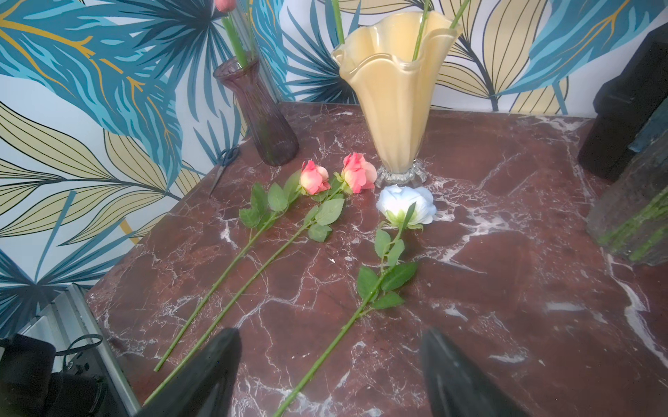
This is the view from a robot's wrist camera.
The photo places the spot at (203, 186) at a depth of 62.9 centimeters.
Of the spot at (89, 334) and the spot at (439, 299), the one farther from the camera is the spot at (89, 334).
Depth-wise, of the spot at (326, 24) and the spot at (464, 304), the nearer is the spot at (464, 304).
The camera depth at the spot at (283, 166) is 58.3 centimeters.
